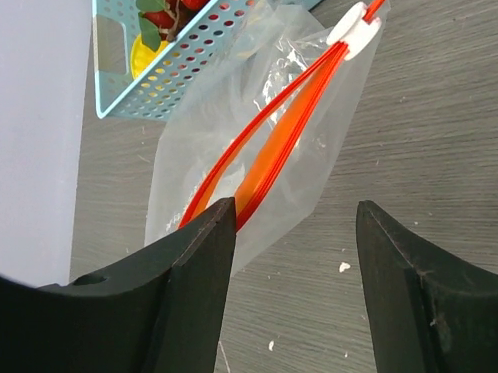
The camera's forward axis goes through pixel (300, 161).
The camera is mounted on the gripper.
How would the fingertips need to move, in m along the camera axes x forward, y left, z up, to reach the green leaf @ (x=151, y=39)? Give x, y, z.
[0.226, 0.141, 0.135]
